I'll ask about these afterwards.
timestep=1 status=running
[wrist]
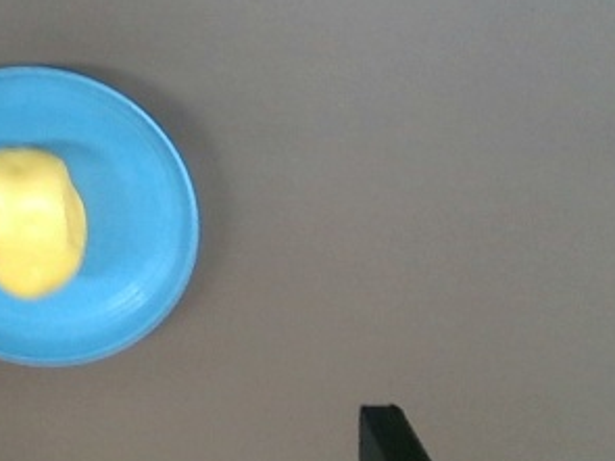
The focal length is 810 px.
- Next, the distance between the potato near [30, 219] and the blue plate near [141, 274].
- 90 mm
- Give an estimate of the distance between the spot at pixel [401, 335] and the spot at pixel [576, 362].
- 119 mm
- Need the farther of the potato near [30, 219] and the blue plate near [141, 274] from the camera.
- the blue plate
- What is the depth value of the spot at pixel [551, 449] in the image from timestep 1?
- 612 mm
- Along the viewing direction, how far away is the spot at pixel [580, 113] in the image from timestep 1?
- 512 mm
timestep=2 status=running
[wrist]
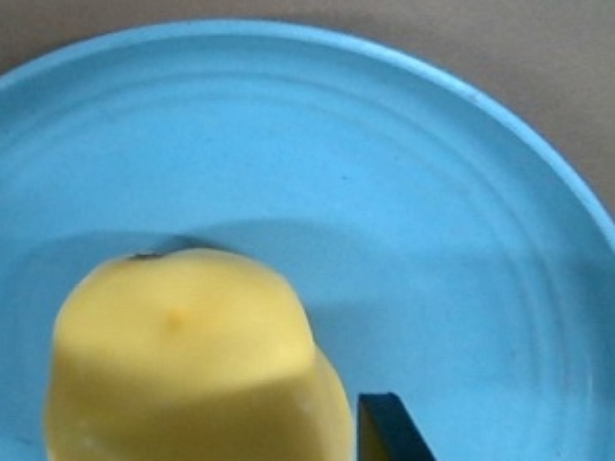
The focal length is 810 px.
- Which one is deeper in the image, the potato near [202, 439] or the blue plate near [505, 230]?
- the blue plate
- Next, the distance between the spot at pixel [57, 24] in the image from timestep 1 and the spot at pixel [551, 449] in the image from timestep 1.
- 442 mm
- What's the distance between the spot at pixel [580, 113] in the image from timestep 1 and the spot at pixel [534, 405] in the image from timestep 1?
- 206 mm
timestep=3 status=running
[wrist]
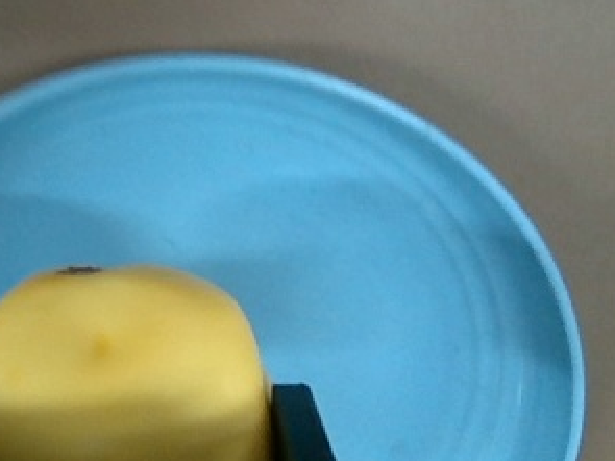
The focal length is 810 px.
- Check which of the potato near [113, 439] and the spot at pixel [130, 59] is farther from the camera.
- the spot at pixel [130, 59]
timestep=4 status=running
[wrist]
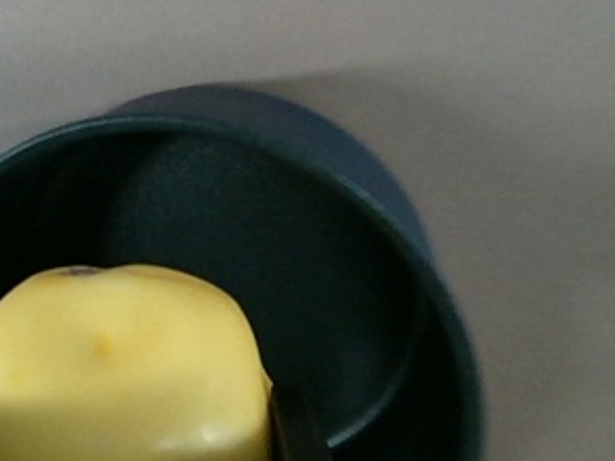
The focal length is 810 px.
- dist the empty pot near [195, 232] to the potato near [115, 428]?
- 170 mm
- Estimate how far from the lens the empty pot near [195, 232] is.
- 302 mm
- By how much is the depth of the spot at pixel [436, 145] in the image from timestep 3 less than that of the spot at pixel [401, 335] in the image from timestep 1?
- 372 mm
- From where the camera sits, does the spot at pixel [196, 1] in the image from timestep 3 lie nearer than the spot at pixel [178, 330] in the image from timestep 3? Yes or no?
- no
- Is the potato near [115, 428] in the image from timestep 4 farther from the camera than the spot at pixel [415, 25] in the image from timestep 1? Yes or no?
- no
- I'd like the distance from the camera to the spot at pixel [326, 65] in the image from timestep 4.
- 280 mm
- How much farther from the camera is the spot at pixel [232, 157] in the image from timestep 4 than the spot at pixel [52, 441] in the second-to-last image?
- 161 mm
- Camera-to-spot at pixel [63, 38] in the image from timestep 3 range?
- 188 mm
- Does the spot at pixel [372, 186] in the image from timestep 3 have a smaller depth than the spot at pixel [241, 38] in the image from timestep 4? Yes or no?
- yes
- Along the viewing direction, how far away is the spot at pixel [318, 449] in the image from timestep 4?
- 137 mm
